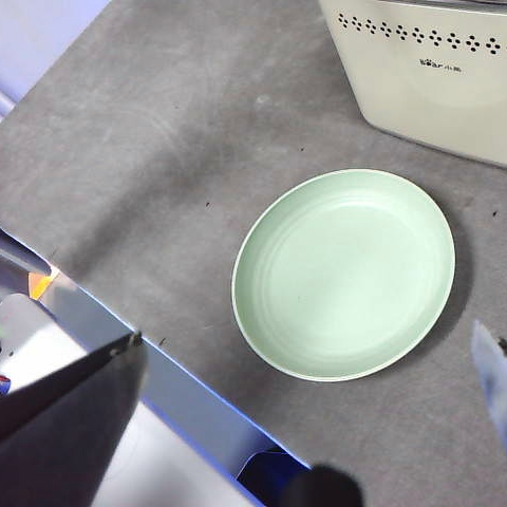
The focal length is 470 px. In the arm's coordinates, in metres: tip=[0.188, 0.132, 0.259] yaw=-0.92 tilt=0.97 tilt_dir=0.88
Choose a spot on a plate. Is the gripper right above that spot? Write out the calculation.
Plate: pixel (343, 269)
Where the gripper would land: (420, 470)
Error right in the image ≈ -0.048 m
Error up in the image ≈ 0.163 m
Image right, in the arm's axes = (cos(yaw), sin(yaw)) = (cos(-0.92), sin(-0.92)) = (0.606, -0.796)
Image up, in the arm's axes = (-sin(yaw), cos(yaw)) = (0.796, 0.606)
Move = error right × image right + error up × image up = -0.048 × (0.606, -0.796) + 0.163 × (0.796, 0.606) = (0.101, 0.137) m
New position = tip + move = (0.188, 0.132) + (0.101, 0.137) = (0.289, 0.269) m
Length of the move = √(0.101² + 0.137²) = 0.170 m
Lined up (within 0.02 m)? 0.170 ≥ 0.02, so no
